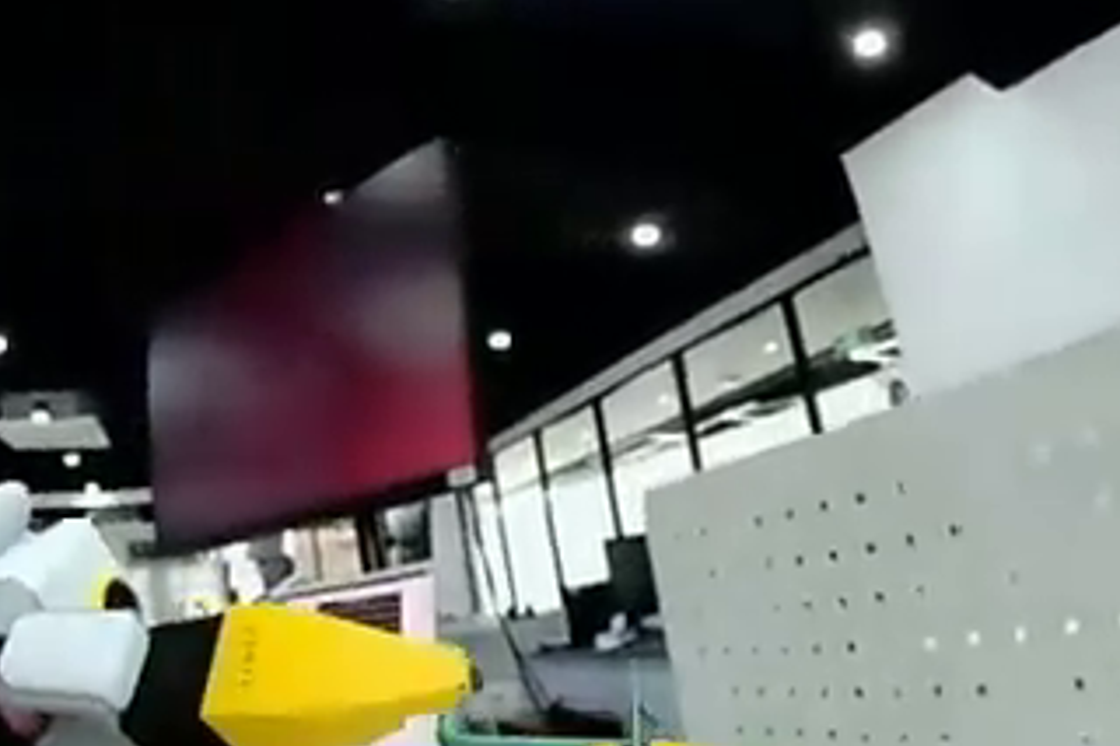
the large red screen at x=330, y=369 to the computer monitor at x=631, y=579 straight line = 92 in
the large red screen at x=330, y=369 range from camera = 29 in
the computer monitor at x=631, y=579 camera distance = 115 in
